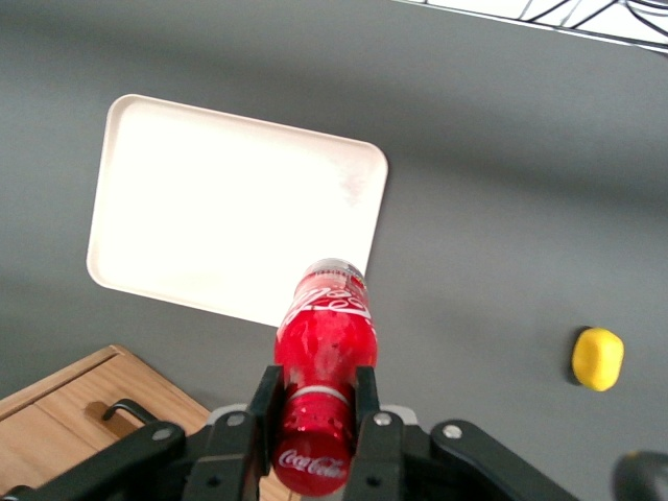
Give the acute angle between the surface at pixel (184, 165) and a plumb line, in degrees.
90
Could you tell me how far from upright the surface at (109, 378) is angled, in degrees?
4
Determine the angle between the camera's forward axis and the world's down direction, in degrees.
7
